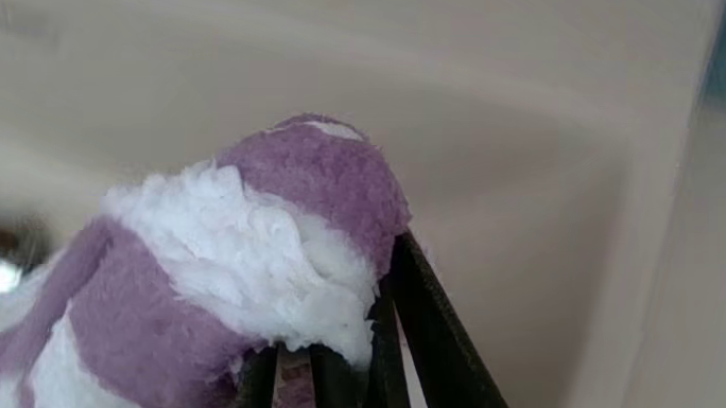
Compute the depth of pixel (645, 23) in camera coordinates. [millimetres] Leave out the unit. 248
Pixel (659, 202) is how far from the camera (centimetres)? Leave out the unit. 22.0
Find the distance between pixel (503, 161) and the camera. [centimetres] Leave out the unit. 24.8
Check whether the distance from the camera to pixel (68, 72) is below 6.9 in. no
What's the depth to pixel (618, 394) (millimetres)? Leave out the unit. 199
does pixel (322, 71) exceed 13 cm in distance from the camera yes
